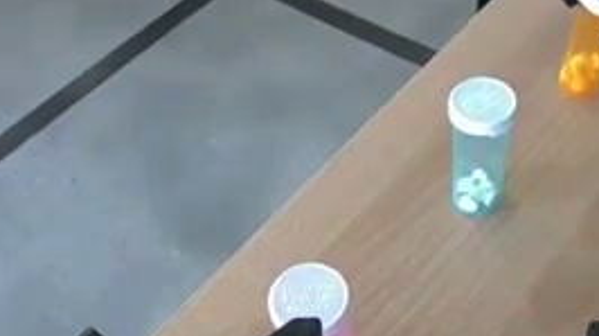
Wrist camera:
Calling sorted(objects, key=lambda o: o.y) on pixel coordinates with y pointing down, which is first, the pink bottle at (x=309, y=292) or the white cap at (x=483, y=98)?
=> the white cap
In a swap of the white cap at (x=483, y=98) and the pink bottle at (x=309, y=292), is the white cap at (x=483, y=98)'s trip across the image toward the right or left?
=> left
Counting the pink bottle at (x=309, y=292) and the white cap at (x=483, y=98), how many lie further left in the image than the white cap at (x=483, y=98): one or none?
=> one
